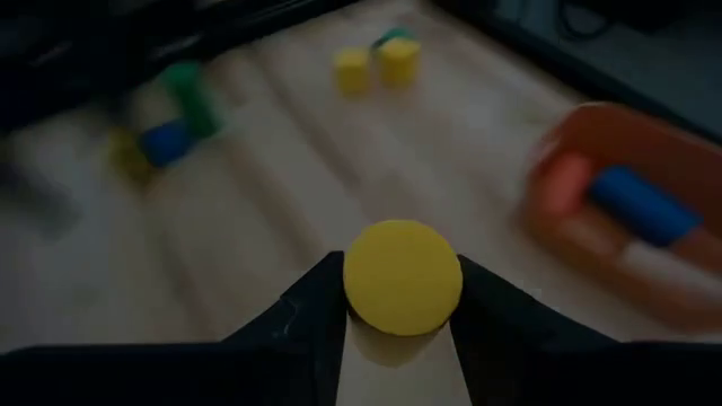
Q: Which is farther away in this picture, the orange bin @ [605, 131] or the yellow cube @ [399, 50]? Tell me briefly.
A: It would be the yellow cube.
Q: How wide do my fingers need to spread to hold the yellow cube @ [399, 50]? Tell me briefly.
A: 3.9 cm or so.
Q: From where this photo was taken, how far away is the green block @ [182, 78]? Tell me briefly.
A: Estimated at 30.4 cm.
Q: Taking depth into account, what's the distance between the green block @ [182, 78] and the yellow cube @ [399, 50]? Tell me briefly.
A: About 20.4 cm apart.
